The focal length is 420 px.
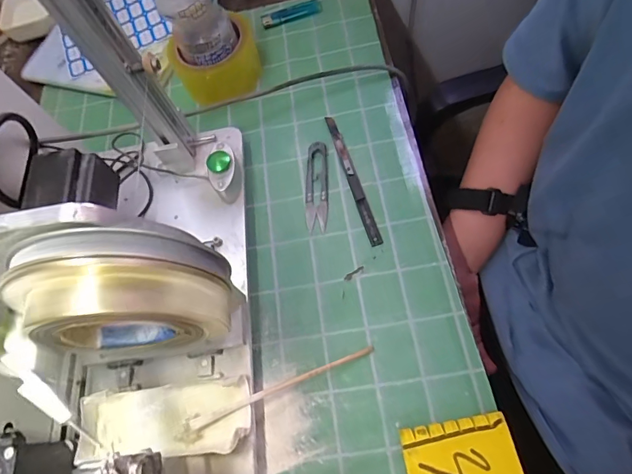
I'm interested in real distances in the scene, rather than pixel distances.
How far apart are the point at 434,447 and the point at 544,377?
166 mm

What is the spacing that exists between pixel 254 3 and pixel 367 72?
21.4 cm

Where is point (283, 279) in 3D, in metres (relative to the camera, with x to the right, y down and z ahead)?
(-0.031, 0.041, 0.394)

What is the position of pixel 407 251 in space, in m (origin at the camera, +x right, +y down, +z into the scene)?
(0.086, 0.014, 0.388)

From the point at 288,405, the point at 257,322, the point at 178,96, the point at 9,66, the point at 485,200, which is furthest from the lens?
the point at 9,66

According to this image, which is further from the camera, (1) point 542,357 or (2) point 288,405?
(1) point 542,357

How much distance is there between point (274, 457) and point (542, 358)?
0.272 m

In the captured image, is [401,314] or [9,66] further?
[9,66]

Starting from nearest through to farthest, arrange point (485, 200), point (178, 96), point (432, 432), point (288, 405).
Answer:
point (432, 432), point (288, 405), point (485, 200), point (178, 96)

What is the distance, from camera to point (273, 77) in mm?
501

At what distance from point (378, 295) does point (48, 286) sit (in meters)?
0.255

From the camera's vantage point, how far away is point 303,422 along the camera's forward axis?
0.341m

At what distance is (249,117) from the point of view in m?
0.490

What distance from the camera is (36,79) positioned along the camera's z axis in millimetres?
554

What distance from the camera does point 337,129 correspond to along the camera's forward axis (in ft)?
1.497

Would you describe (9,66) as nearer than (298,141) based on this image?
No

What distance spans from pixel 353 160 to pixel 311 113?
0.270 feet

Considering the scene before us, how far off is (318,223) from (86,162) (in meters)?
0.210

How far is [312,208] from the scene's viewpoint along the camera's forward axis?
0.420 metres

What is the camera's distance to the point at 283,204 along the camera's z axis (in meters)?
0.432

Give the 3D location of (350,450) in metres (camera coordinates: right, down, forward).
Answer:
(0.027, 0.167, 0.326)

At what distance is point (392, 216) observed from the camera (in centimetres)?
40.5

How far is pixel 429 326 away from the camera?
357mm
